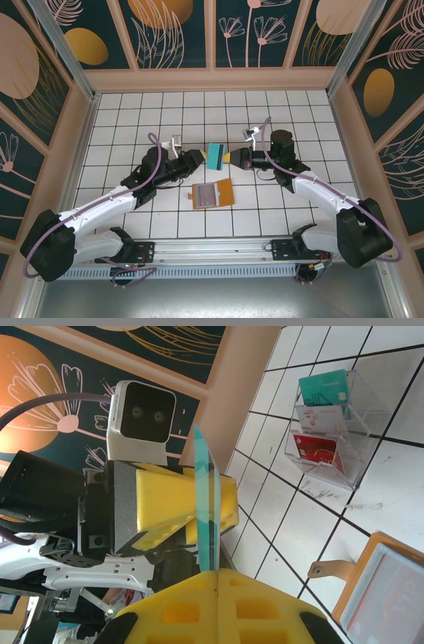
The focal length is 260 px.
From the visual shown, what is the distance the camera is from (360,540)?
280mm

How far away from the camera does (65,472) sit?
228mm

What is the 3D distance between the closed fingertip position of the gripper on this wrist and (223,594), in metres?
0.02

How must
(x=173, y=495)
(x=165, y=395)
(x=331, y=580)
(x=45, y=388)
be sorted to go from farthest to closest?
(x=45, y=388)
(x=331, y=580)
(x=165, y=395)
(x=173, y=495)

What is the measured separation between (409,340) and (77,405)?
643 millimetres

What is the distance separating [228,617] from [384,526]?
260mm

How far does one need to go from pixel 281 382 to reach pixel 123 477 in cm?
48.1

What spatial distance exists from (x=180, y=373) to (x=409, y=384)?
0.52m

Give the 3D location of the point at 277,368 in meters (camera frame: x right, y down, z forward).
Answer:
(0.143, -0.260, 0.569)

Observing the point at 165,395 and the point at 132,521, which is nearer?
the point at 132,521

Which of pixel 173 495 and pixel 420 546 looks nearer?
pixel 173 495

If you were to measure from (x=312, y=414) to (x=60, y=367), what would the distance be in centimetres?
58.5

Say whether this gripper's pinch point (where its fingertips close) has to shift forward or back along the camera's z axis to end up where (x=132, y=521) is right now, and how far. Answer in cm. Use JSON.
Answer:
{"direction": "forward", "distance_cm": 4.9}

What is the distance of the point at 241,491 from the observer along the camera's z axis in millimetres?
575

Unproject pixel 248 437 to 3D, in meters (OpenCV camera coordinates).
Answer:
(0.087, -0.118, 0.614)

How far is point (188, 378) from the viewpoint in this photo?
673 millimetres

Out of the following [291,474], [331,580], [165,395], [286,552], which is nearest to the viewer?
[165,395]

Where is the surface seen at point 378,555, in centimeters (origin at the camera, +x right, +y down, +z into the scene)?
(15.8, 6.4, 24.6)

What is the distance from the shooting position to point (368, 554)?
26.0 cm

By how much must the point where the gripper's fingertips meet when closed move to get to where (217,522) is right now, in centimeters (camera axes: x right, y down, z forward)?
(0.0, -2.1, 0.6)

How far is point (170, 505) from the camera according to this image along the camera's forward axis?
0.442 feet

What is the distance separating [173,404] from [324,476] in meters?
0.22

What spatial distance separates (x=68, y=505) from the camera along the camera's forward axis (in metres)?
0.22

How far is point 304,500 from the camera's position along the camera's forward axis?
1.245ft

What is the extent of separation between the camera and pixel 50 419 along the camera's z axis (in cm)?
62.6

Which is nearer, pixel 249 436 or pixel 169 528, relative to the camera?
pixel 169 528

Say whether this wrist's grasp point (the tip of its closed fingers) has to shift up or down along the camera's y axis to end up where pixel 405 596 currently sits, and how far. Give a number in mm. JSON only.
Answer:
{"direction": "down", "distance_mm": 55}
